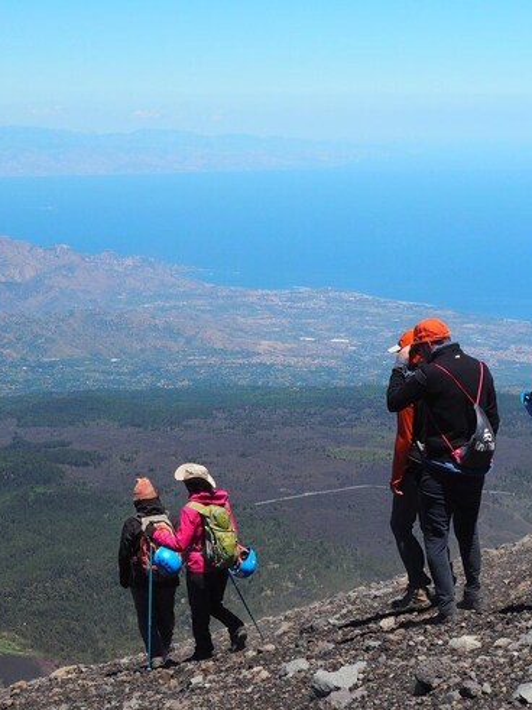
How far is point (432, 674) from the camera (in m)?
9.645
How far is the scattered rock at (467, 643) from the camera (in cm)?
1071.9
